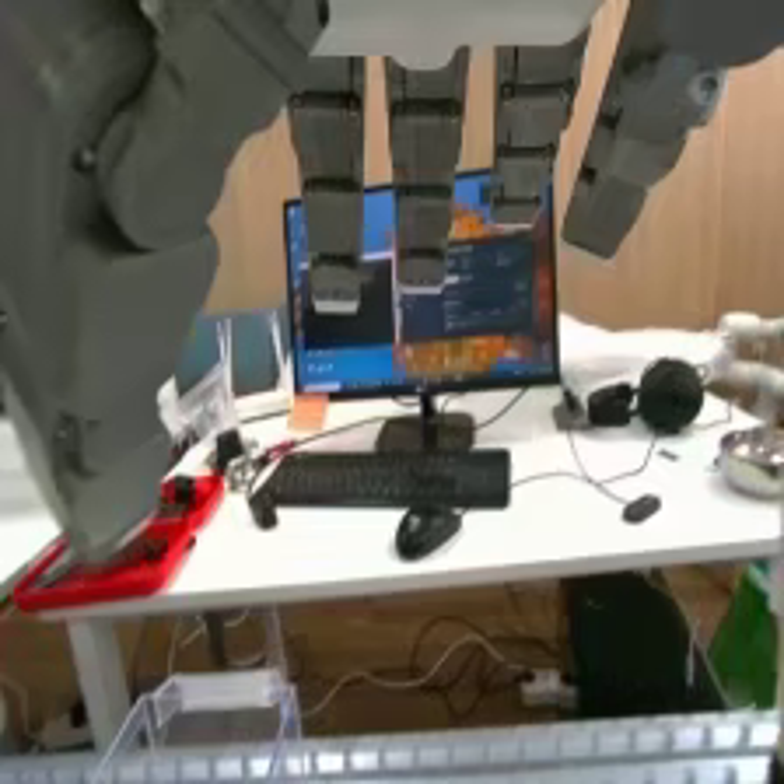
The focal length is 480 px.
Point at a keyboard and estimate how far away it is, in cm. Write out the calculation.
Location: (397, 481)
Edges: (271, 477), (509, 477)
Apparent size = 509 - 271 = 238 px
Real size ~ 42.7 cm
Distance = focal length * real size / apparent size = 480 * 42.7 / 238 = 86.1 cm
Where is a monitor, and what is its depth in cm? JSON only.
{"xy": [495, 320], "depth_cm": 93.5}
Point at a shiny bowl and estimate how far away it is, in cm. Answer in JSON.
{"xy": [750, 460], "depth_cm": 68.3}
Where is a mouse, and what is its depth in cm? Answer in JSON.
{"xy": [421, 530], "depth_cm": 65.6}
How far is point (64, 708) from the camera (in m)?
1.575
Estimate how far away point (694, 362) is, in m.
0.988
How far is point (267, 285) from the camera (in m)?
2.643
